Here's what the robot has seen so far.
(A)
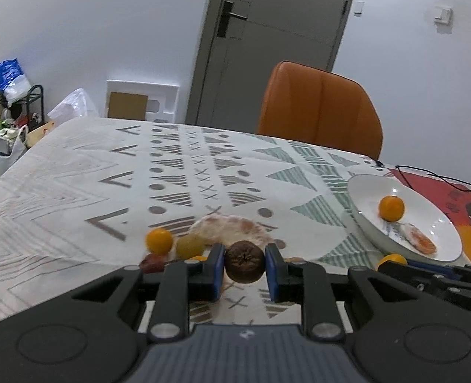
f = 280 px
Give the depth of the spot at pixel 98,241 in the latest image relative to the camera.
about 0.233 meters
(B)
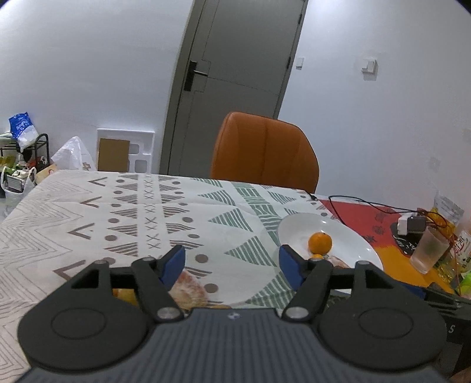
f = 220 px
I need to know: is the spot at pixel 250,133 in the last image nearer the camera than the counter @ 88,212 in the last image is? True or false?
false
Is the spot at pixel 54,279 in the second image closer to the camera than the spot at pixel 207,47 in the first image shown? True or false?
true
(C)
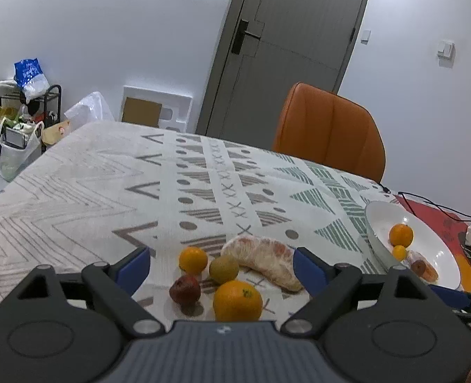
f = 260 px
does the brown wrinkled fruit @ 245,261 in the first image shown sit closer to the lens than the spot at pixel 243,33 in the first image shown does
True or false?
true
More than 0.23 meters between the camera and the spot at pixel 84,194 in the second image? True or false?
true
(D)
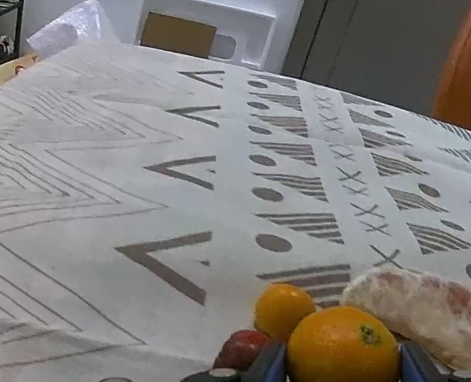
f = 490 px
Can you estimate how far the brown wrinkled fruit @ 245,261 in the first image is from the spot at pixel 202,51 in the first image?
about 1.630 meters
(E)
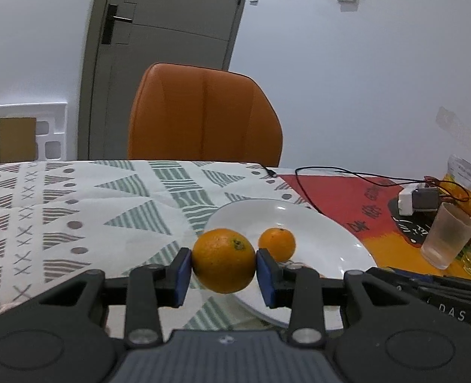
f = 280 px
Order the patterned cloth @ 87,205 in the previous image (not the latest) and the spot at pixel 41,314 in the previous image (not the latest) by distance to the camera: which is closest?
the spot at pixel 41,314 in the previous image (not the latest)
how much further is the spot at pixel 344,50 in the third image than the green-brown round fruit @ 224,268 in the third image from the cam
about 1.298 meters
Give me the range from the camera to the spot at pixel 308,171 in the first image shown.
about 0.460 meters
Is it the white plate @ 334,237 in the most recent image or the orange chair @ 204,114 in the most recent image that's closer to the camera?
the white plate
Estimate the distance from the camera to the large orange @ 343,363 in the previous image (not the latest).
about 0.126 meters
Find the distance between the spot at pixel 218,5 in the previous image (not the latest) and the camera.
about 1.566 meters
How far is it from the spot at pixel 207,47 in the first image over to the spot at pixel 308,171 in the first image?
about 1.349 meters
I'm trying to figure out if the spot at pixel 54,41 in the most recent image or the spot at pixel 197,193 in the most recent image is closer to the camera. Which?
the spot at pixel 197,193 in the most recent image
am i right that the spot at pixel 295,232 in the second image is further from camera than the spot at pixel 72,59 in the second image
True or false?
false
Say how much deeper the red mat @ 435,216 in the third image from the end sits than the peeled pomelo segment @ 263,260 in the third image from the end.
about 0.338 meters
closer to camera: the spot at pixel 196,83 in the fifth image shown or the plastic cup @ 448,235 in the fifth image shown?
the plastic cup @ 448,235 in the fifth image shown
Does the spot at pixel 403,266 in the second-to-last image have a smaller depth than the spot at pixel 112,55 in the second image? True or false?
true
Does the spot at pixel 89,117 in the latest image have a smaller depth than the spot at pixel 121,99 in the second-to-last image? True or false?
false
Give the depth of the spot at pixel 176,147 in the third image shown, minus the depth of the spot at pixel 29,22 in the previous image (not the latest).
-1.218 meters
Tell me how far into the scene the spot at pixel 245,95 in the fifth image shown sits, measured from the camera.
about 0.808 meters
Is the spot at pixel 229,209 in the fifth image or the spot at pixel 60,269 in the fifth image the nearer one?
the spot at pixel 60,269 in the fifth image
